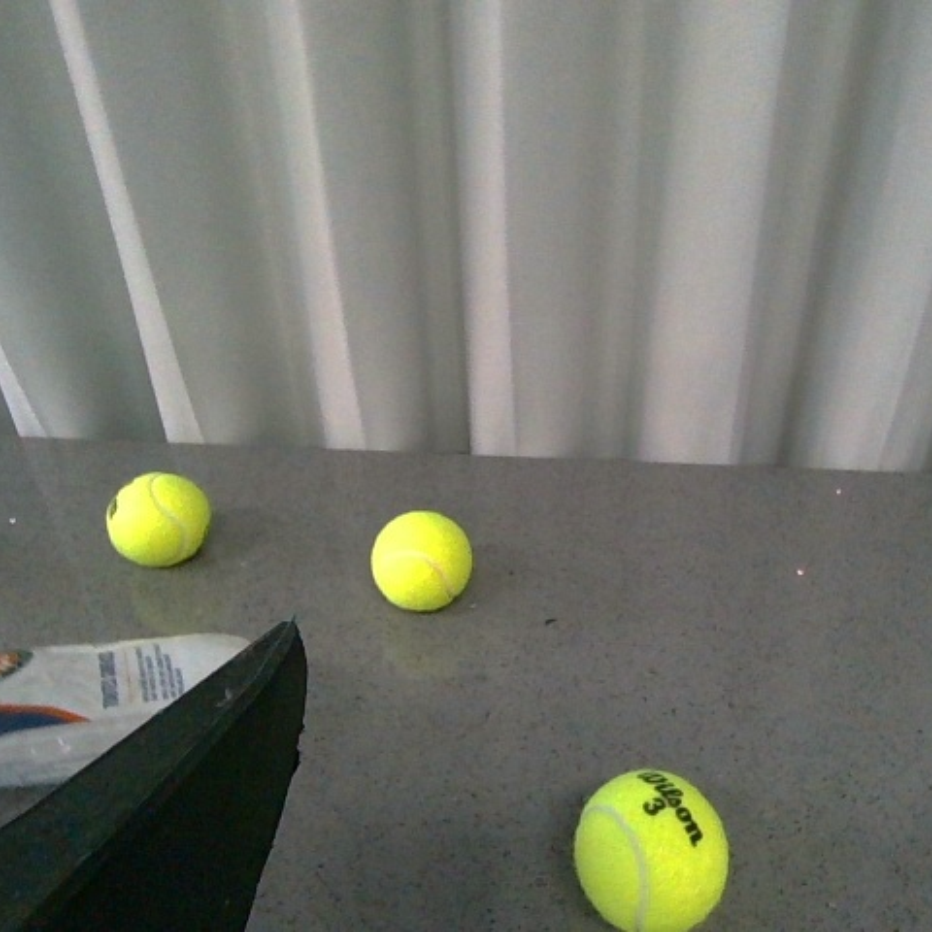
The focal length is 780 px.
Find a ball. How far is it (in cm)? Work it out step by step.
Pixel: (649, 847)
Edge pixels: (573, 850), (729, 850)
Size in the image = 729 − 573 = 156 px
Actual size ≈ 6.7 cm
Distance = focal length × actual size / size in the image = 780 × 6.7 / 156 = 33.5 cm
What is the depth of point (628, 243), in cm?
64.3
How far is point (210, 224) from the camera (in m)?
0.646
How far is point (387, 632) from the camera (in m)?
0.515
